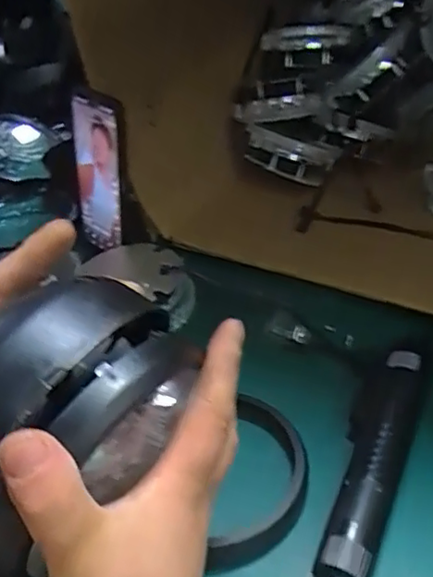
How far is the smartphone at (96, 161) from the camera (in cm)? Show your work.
Edges: (93, 95), (102, 249)
Physical size across the line of sight ≈ 15.1 cm
Size in pixels = √((102 - 93)² + (249 - 95)²) = 154 px
Focal length ≈ 610 px
Distance from the camera = focal length × physical size / size in pixels = 610 × 15.1 / 154 = 59.8 cm
